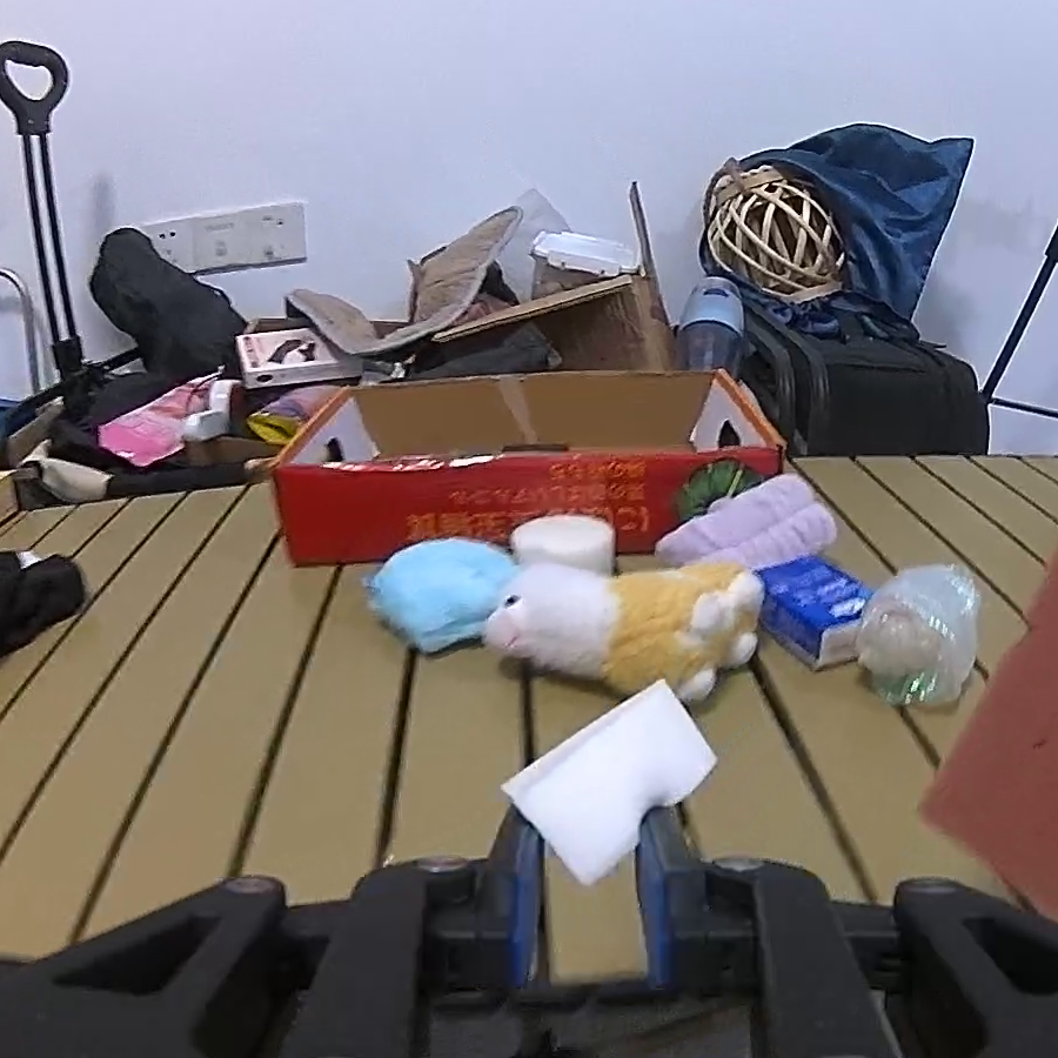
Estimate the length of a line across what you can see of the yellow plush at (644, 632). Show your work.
Actual size ≈ 13.7 cm
Edge pixels: (483, 635), (755, 631)
Apparent size = sqrt((755 - 483)^2 + (635 - 631)^2) = 272 px
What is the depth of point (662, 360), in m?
0.909
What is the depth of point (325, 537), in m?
0.567
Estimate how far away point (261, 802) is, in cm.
36.3
